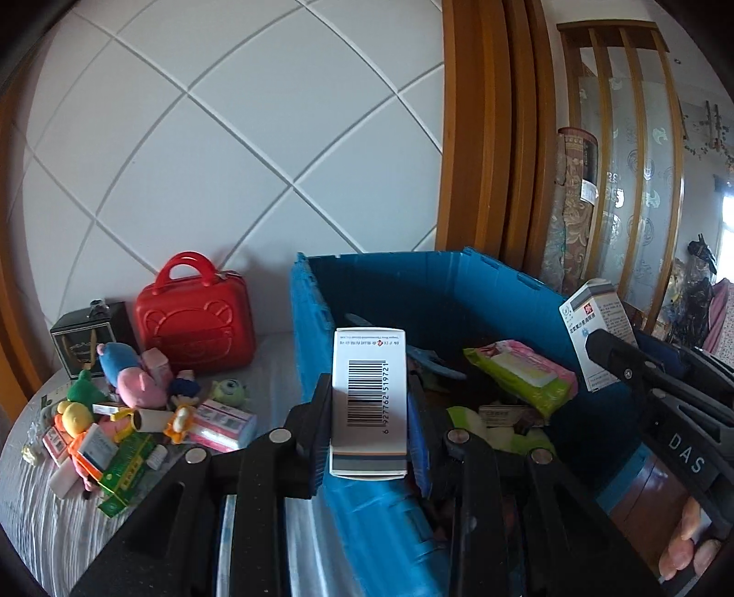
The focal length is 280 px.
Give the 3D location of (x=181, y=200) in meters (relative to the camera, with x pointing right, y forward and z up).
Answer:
(-0.474, 0.571, 0.280)

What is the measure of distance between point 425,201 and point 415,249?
0.518ft

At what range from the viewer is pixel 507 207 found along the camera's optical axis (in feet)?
2.68

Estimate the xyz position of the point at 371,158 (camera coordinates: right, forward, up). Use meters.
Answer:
(0.013, 0.715, 0.426)

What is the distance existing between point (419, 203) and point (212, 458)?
87.4 cm

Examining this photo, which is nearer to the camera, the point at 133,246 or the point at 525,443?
the point at 525,443

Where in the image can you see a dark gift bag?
(82,342)

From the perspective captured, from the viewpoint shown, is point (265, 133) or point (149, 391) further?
point (265, 133)

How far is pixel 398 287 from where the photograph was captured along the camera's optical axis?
613 mm

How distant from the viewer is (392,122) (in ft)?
2.25

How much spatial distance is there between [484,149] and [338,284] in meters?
0.61

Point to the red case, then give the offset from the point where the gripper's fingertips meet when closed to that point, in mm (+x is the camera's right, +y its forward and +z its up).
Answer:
[197,321], offset (-378, 419, 9)

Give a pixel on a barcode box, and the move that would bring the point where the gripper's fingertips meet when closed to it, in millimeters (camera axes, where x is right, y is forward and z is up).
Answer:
(369,395), offset (1, -26, 2)

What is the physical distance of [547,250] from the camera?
94.5 centimetres

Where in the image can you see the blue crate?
[307,330]

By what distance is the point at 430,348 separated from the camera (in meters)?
0.70

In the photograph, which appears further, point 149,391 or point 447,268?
point 447,268

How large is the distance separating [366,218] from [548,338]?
0.58 metres

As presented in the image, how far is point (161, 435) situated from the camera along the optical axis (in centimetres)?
40.8

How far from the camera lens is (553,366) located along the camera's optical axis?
0.34m

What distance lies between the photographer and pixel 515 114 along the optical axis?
0.66 metres
